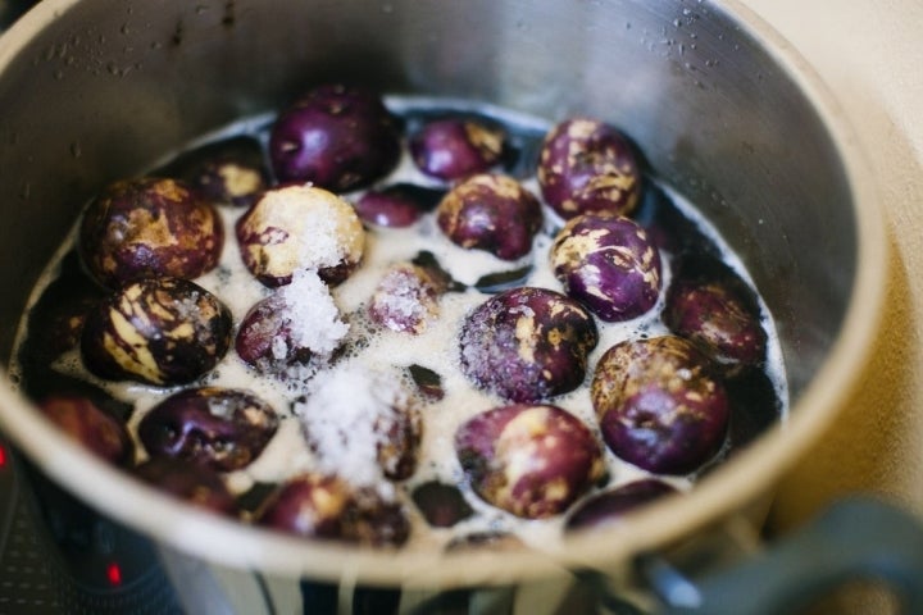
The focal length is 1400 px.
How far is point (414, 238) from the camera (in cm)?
53.0
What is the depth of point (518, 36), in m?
0.555
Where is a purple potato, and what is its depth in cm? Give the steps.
Pixel: (528, 459)
Opposite edges: (455, 446), (604, 470)
Span in the image = √((604 − 455)² + (470 − 446)²) = 151 px
Physical span ≈ 4.6 cm
Depth = focal length × physical span / span in the image = 1400 × 4.6 / 151 = 42.6 cm
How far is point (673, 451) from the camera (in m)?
0.440
